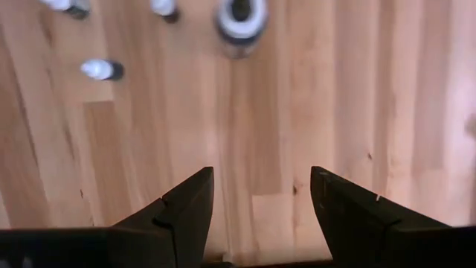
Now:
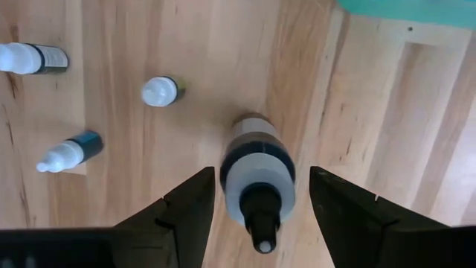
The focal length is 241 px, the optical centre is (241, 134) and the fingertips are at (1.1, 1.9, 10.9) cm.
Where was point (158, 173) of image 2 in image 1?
[170, 91]
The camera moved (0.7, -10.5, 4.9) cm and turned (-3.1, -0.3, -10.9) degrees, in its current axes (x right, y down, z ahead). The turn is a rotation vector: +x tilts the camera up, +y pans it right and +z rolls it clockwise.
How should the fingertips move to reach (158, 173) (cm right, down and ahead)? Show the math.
Same point in image 1: (170, 91)
Lens distortion: small
Without the rotation = (170, 91) rotated by (3.1, 0.3, 10.9) degrees = (181, 65)
Shift in y = 65 − 173 = -108 px
Pixels from centre = 65 − 134 = -69 px
Depth = (focal length × move down − pixels from centre × move ahead) ÷ shift = (241 × (-10.5) − (-69) × 4.9) ÷ (-108) = (-2530.5 − (-338.1)) ÷ (-108) = -2192.4 ÷ (-108) = 20.3 cm
Right of the camera = (x − centre x) × depth ÷ focal length = (158 − 241) × 20.3 ÷ 241 = -7.0 cm
Down from the camera = (y − centre y) × depth ÷ focal length = (173 − 134) × 20.3 ÷ 241 = 3.3 cm
Offset = (right, down, depth) − fingertips = (-7.0, 3.3, 20.3) − (1.1, 1.9, 10.9) = (-8.1, 1.4, 9.4) cm
Is that point where the fingertips would close? no
